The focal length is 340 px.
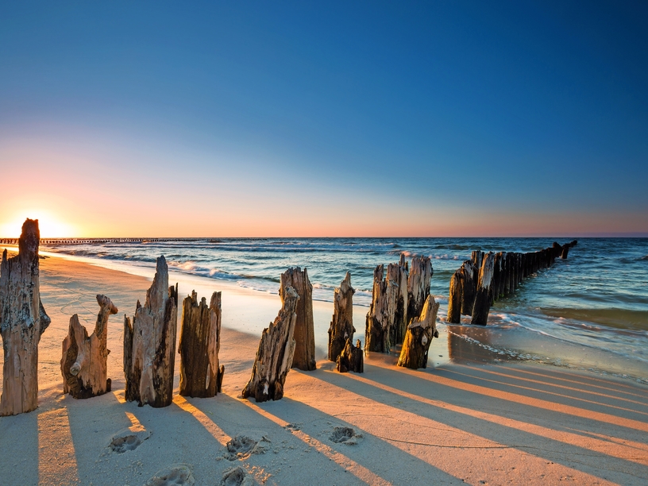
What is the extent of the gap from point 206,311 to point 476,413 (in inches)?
114

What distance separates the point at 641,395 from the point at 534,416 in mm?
2333

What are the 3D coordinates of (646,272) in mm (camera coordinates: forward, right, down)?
(22478, 21068, 1966)

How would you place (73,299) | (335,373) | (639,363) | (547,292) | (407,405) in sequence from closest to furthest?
(407,405) < (335,373) < (639,363) < (73,299) < (547,292)

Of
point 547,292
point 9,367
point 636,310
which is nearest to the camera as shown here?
point 9,367

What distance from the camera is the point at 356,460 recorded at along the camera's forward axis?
2.47 m

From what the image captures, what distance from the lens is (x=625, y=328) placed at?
874cm

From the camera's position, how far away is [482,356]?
20.1ft

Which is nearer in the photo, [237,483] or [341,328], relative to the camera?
[237,483]

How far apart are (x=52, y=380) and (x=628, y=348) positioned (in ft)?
31.8

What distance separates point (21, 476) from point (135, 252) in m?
37.7

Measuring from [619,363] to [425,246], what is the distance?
162 feet

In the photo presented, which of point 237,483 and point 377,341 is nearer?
point 237,483

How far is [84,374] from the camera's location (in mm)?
3271

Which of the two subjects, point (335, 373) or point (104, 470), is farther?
point (335, 373)

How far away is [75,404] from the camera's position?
313 centimetres

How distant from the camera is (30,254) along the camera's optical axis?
2.84 m

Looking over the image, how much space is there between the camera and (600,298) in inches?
494

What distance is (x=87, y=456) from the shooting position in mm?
2418

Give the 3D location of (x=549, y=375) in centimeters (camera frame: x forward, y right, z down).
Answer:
(515, 337, 199)

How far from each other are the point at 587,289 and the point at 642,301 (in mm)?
2556

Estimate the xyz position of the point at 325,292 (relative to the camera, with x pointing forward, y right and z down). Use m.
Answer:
(13.28, 0.07, 1.94)

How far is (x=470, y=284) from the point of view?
357 inches
